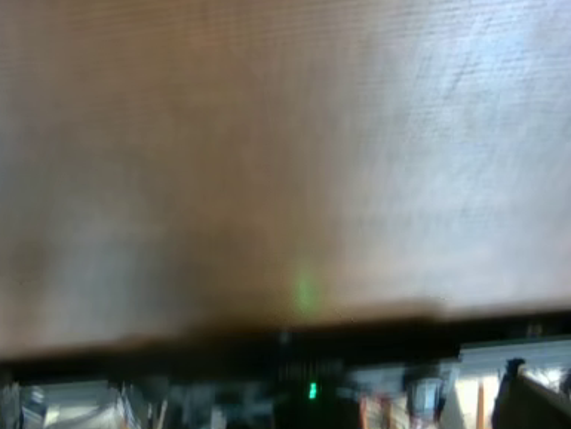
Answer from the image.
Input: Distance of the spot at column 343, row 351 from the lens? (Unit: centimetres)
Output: 33.5
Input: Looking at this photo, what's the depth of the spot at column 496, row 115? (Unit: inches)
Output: 7.3
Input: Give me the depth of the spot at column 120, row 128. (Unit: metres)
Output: 0.177
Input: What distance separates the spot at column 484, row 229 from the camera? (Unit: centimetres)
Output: 24.7
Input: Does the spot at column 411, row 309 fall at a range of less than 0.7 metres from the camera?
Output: Yes
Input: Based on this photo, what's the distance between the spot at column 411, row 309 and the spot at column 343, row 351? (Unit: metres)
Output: 0.057
